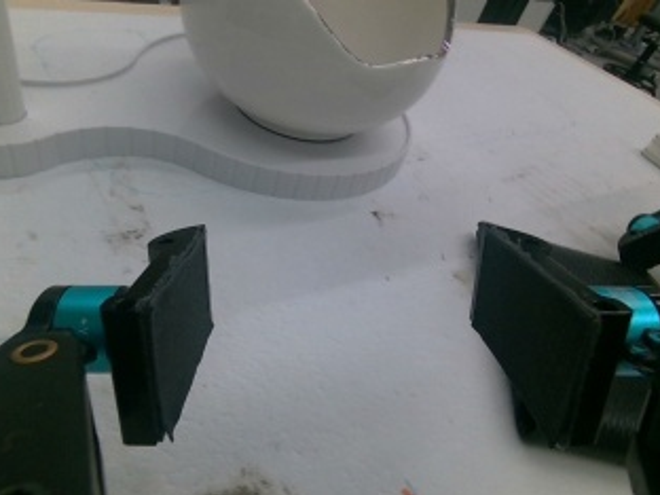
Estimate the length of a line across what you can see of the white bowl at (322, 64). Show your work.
Physical size ≈ 11.0 cm
Edge pixels: (204, 69), (438, 69)
Size in pixels = 438 − 204 = 234 px
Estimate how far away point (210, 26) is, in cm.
19.5
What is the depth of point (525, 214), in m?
0.273
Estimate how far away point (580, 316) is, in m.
0.073
